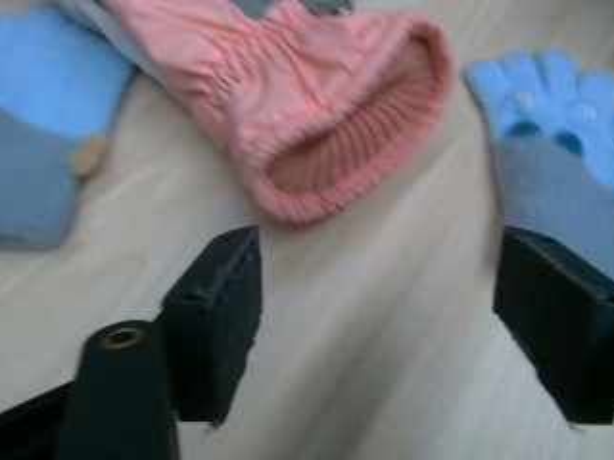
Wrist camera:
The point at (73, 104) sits 0.186 meters from the camera.
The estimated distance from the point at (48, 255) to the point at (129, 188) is 0.038 meters.
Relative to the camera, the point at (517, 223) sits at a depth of 0.152 meters.
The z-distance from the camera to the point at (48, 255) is 0.162 meters.
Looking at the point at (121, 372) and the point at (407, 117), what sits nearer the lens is the point at (121, 372).
